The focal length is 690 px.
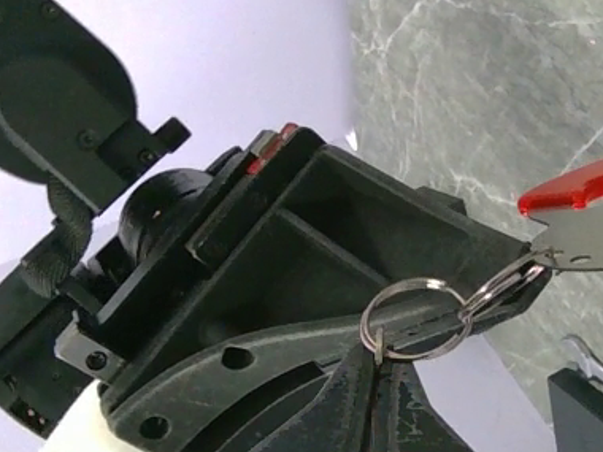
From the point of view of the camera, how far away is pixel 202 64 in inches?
34.33

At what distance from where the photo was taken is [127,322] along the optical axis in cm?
21.5

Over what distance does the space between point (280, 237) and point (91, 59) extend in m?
0.107

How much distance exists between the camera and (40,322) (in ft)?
0.910

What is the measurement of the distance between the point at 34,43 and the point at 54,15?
0.012 meters

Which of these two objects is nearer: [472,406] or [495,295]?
[495,295]

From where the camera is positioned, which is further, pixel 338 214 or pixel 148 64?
pixel 148 64

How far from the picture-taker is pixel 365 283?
0.179m

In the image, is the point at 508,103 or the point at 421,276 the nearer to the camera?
the point at 421,276

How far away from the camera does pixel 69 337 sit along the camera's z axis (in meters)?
0.211

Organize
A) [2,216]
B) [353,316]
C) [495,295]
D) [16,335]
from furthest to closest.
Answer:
1. [2,216]
2. [16,335]
3. [353,316]
4. [495,295]

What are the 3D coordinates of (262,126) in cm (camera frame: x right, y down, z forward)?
(-4.9, -13.7, 98.0)

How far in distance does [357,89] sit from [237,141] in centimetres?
18.7

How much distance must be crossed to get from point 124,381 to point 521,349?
1.979 ft

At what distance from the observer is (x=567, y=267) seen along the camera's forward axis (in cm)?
14.8

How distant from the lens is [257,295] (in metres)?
0.201

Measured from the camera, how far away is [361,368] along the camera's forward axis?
0.380ft

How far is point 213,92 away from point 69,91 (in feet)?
2.191

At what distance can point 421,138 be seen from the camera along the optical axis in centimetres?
76.5

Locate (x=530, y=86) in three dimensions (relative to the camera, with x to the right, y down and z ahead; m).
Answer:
(0.181, -0.111, 0.526)

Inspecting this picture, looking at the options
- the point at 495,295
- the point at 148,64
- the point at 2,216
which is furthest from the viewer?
the point at 2,216

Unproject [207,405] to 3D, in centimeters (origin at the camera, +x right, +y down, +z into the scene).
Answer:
(-2.5, 5.0, 19.5)
